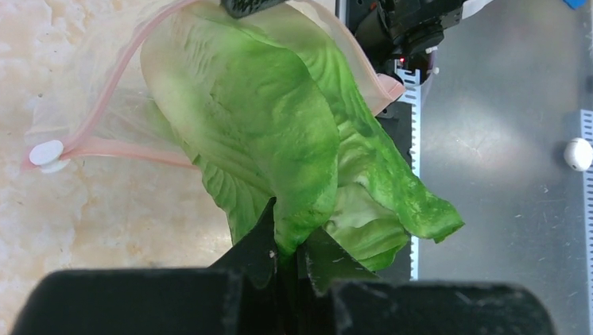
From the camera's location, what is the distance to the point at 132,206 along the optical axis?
338mm

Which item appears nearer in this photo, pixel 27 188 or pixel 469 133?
pixel 27 188

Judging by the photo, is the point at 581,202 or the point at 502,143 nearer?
the point at 502,143

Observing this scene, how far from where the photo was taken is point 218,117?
13.0 centimetres

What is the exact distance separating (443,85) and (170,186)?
0.39 m

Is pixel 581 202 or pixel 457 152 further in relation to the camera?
pixel 581 202

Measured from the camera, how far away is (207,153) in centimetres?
14.2

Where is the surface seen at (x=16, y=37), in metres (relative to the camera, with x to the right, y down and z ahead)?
(-0.264, -0.122, 0.314)

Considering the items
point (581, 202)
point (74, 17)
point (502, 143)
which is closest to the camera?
point (74, 17)

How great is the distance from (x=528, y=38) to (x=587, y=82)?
0.15 m

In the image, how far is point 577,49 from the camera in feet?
2.00

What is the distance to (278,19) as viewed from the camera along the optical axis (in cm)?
14.2

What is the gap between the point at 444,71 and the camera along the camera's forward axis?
1.624 ft

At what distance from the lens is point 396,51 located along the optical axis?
0.40m

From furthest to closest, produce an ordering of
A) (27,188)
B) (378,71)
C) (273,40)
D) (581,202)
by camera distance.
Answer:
1. (581,202)
2. (378,71)
3. (27,188)
4. (273,40)

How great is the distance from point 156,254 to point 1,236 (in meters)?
0.13

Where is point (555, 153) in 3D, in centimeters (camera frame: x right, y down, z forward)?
(42.4, -2.3, 56.3)

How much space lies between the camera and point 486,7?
53.9cm

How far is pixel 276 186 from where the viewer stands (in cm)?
10.2

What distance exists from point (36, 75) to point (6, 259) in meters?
0.17

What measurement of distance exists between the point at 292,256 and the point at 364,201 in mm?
38

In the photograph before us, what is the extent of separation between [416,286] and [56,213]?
0.37 meters

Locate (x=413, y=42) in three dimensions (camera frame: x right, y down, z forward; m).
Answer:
(0.116, -0.124, 0.339)
